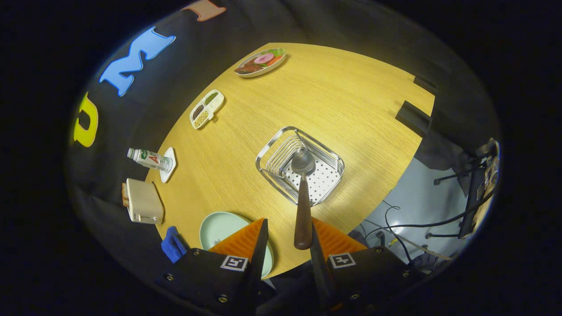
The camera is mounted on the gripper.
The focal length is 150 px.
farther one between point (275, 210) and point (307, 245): point (275, 210)
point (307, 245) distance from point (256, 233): 1.8 inches
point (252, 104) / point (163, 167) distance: 17.1 inches
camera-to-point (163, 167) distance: 17.3 inches
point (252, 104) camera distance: 15.8 inches
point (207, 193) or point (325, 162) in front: point (325, 162)
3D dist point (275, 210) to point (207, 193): 8.0 inches
